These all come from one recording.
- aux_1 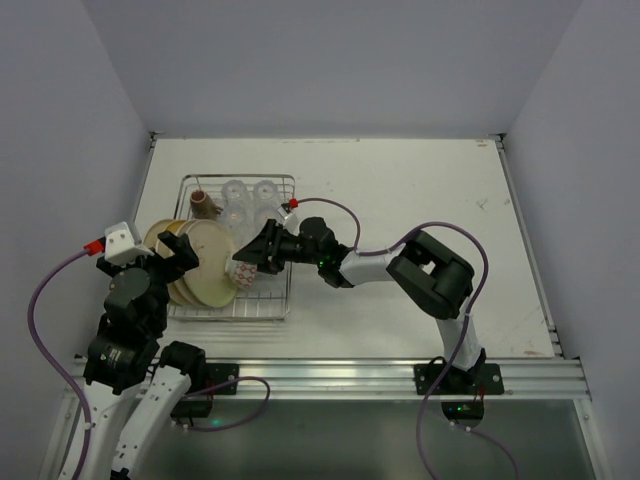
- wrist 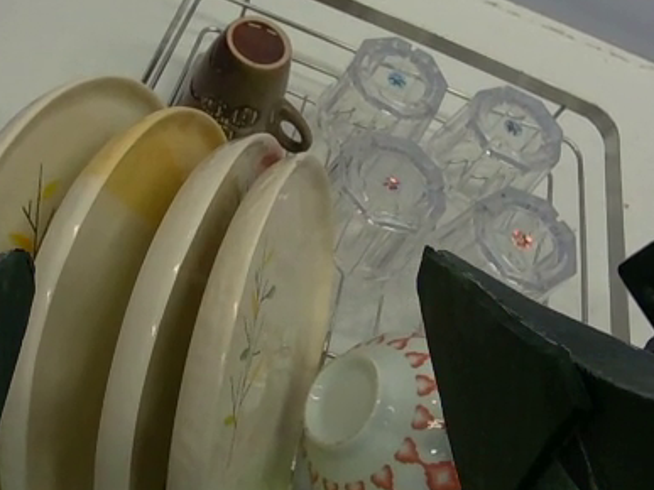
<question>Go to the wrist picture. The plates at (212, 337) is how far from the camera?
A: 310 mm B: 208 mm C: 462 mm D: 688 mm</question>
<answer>B</answer>
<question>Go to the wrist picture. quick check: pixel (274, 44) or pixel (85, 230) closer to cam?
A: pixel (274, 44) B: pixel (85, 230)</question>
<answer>B</answer>
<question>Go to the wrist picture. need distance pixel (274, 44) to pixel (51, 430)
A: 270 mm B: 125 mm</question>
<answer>A</answer>
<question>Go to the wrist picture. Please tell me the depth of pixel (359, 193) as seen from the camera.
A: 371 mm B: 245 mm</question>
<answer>A</answer>
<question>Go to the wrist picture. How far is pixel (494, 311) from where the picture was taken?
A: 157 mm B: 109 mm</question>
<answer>B</answer>
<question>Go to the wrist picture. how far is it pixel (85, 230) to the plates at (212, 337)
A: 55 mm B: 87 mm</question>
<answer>A</answer>
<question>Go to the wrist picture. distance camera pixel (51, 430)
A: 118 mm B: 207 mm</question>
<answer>B</answer>
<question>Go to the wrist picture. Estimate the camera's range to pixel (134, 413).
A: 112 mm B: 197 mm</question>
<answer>B</answer>
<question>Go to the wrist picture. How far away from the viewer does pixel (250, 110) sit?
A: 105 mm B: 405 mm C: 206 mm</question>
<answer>B</answer>
